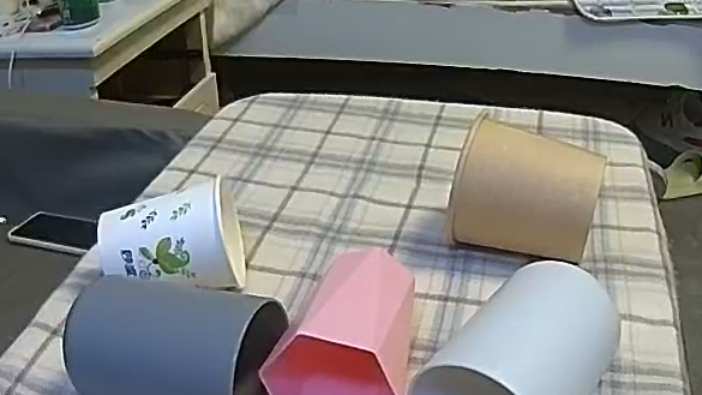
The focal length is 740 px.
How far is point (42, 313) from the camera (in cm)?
43.1
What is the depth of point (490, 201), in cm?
45.5
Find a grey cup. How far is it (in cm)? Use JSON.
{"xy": [166, 357], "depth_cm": 32.4}
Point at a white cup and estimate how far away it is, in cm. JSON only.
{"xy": [517, 367], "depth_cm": 30.8}
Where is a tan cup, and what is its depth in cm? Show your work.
Pixel: (528, 186)
Edges: (455, 177), (594, 213)
Size in the image = sqrt((594 - 455)**2 + (213 - 177)**2) = 144 px
Real size ~ 8.8 cm
Depth = focal length * real size / size in the image = 740 * 8.8 / 144 = 45.2 cm
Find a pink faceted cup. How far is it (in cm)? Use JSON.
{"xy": [342, 357], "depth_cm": 33.0}
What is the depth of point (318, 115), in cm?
68.8
